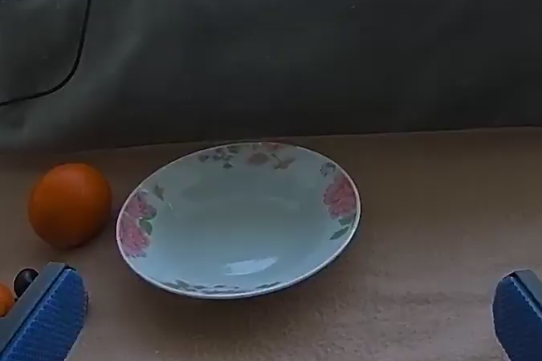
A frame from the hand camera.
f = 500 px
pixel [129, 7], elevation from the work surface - 15.5 centimeters
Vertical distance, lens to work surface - 24.6 centimeters
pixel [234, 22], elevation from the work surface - 13.3 centimeters
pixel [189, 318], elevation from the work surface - 0.0 centimeters
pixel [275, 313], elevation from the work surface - 0.0 centimeters
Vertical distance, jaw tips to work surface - 15.2 centimeters
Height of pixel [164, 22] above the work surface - 14.0 centimeters
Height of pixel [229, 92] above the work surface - 6.7 centimeters
